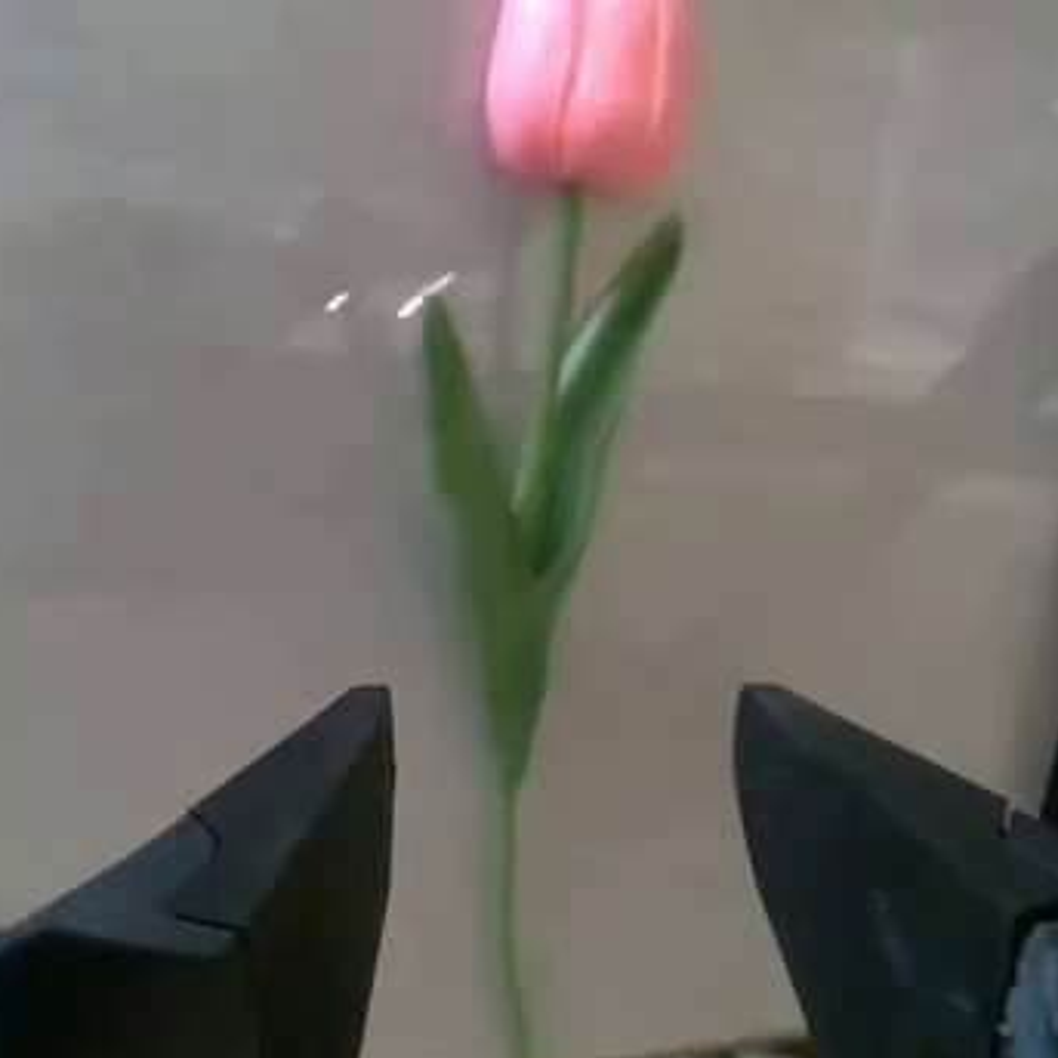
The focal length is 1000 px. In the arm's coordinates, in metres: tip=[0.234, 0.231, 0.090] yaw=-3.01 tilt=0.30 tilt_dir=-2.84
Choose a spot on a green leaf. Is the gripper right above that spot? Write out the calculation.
Green leaf: pixel (495, 575)
Where the gripper would land: (407, 510)
Error right in the picture ≈ 0.016 m
Error up in the picture ≈ -0.013 m
Picture right, in the arm's axes = (cos(yaw), sin(yaw)) = (cos(-3.01), sin(-3.01)) = (-0.991, -0.131)
Picture up, in the arm's axes = (-sin(yaw), cos(yaw)) = (0.131, -0.991)
Move = error right × picture right + error up × picture up = 0.016 × (-0.991, -0.131) + (-0.013) × (0.131, -0.991) = (-0.018, 0.011) m
New position = tip + move = (0.234, 0.231) + (-0.018, 0.011) = (0.216, 0.242) m
Distance to move = √((-0.018)² + 0.011²) = 0.021 m
Lined up (within 0.02 m)? 0.021 ≥ 0.02, so no
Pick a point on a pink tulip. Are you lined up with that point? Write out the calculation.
Pink tulip: pixel (590, 57)
Where the gripper would land: (407, 510)
Error right in the picture ≈ 0.028 m
Error up in the picture ≈ 0.079 m
Picture right, in the arm's axes = (cos(yaw), sin(yaw)) = (cos(-3.01), sin(-3.01)) = (-0.991, -0.131)
Picture up, in the arm's axes = (-sin(yaw), cos(yaw)) = (0.131, -0.991)
Move = error right × picture right + error up × picture up = 0.028 × (-0.991, -0.131) + 0.079 × (0.131, -0.991) = (-0.017, -0.082) m
New position = tip + move = (0.234, 0.231) + (-0.017, -0.082) = (0.217, 0.149) m
Distance to move = √((-0.017)² + (-0.082)²) = 0.084 m
Lined up (within 0.02 m)? 0.084 ≥ 0.02, so no
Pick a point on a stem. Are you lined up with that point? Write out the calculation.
Stem: pixel (510, 788)
Where the gripper would land: (407, 510)
Error right in the picture ≈ 0.021 m
Error up in the picture ≈ -0.063 m
Picture right, in the arm's axes = (cos(yaw), sin(yaw)) = (cos(-3.01), sin(-3.01)) = (-0.991, -0.131)
Picture up, in the arm's axes = (-sin(yaw), cos(yaw)) = (0.131, -0.991)
Move = error right × picture right + error up × picture up = 0.021 × (-0.991, -0.131) + (-0.063) × (0.131, -0.991) = (-0.029, 0.060) m
New position = tip + move = (0.234, 0.231) + (-0.029, 0.060) = (0.205, 0.291) m
Distance to move = √((-0.029)² + 0.060²) = 0.067 m
Lined up (within 0.02 m)? 0.067 ≥ 0.02, so no
